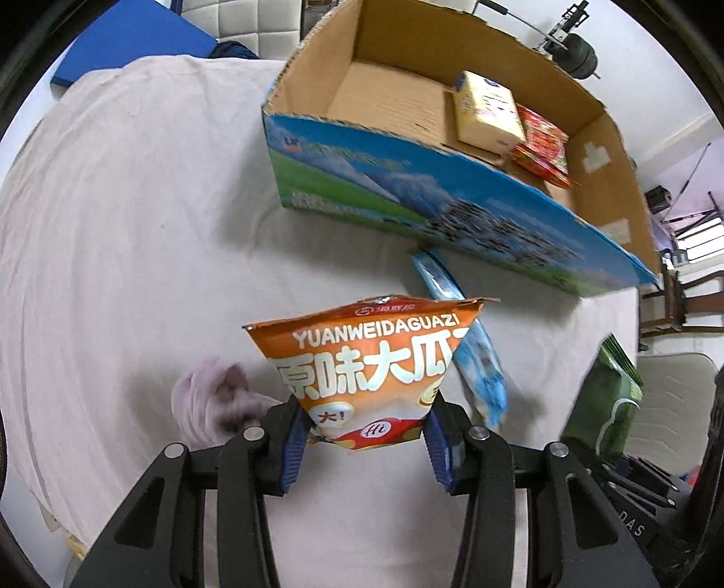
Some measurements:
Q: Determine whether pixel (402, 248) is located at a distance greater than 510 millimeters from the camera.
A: no
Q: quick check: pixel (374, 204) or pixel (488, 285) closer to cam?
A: Looks like pixel (374, 204).
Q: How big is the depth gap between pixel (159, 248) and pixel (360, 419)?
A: The gap is 104 millimeters.
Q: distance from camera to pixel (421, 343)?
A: Roughly 81 millimeters.
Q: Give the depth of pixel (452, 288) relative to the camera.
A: Around 213 millimeters.
